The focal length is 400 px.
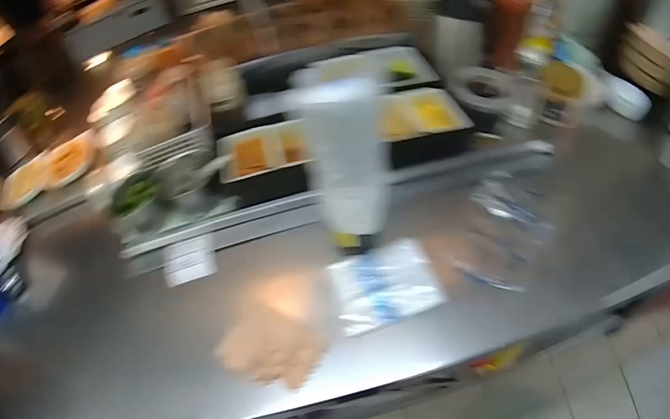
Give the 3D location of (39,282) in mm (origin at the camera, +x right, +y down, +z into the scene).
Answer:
(-750, 153, 798)

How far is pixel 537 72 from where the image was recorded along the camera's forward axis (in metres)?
0.800

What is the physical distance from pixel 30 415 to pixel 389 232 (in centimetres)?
100.5

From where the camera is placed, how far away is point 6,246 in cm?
76.4

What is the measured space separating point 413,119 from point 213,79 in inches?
15.76

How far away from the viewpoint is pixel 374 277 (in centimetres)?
62.8

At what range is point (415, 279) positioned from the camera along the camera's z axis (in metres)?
0.618

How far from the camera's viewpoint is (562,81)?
2.509 feet

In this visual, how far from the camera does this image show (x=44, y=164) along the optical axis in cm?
88.0

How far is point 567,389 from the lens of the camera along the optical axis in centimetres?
116.1

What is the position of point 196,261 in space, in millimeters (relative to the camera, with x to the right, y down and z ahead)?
(-251, 90, 686)

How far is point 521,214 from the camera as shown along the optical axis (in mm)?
704

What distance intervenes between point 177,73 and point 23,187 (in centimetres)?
55.1

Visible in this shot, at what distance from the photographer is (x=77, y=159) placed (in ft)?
2.874

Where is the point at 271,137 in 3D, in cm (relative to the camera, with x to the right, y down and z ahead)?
(-11.9, -14.0, 75.0)
